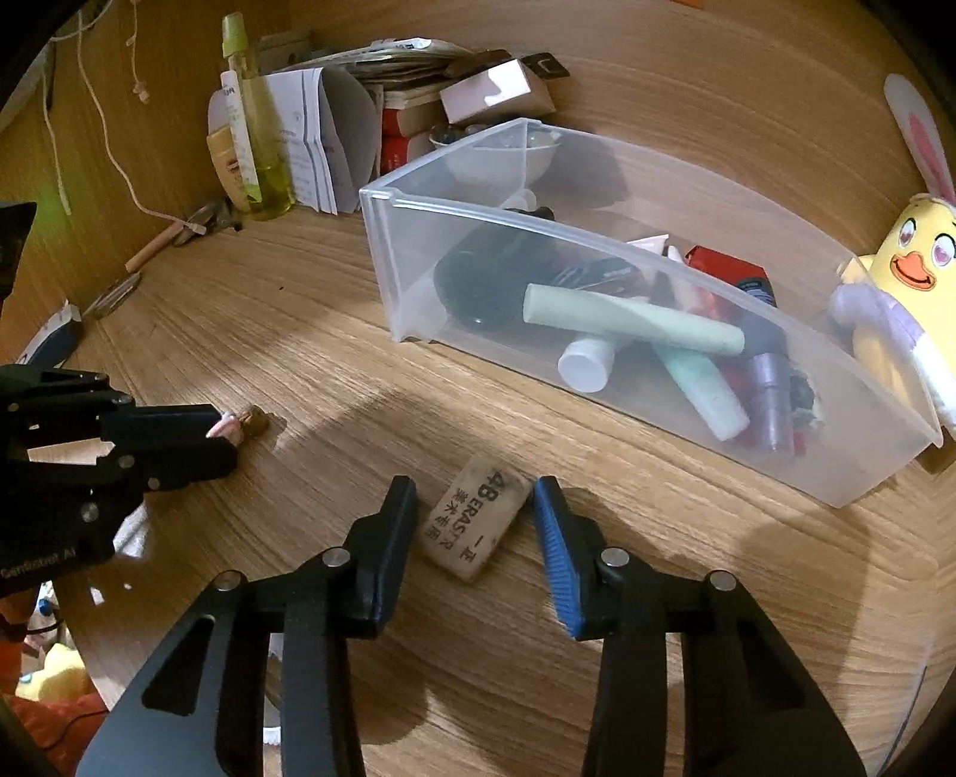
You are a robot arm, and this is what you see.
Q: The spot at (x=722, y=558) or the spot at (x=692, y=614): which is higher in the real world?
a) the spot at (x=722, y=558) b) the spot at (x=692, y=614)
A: b)
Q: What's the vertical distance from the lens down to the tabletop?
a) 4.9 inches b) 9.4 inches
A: a)
